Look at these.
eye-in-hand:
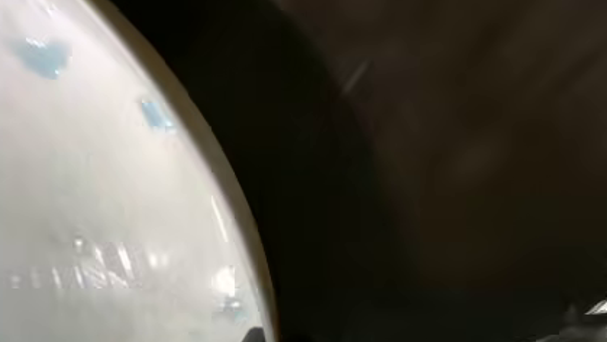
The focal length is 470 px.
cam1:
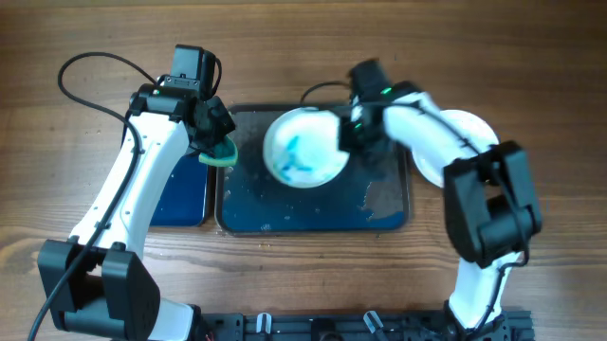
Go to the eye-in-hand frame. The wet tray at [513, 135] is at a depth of 0.089 m.
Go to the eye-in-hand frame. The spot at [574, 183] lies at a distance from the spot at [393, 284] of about 0.041 m.
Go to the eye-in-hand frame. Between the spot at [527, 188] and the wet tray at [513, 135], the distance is 0.011 m.
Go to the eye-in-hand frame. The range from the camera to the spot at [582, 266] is 0.094 m.
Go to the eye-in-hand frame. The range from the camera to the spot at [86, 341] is 0.106 m.
